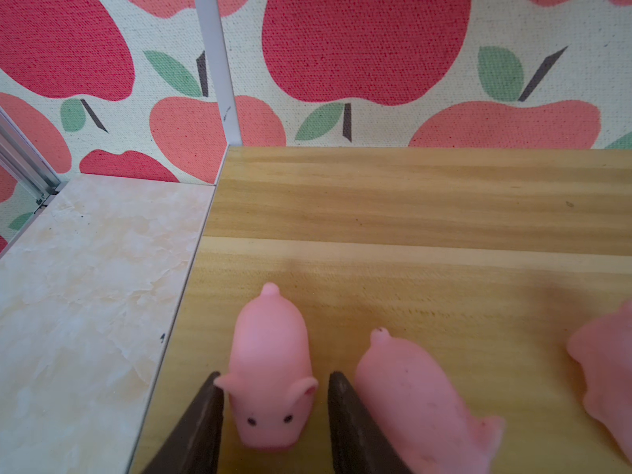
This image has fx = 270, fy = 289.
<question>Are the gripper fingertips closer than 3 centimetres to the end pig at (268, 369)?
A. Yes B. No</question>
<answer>A</answer>
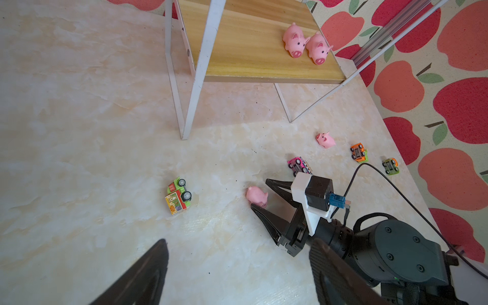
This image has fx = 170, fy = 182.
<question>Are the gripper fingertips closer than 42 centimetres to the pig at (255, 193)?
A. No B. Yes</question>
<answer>B</answer>
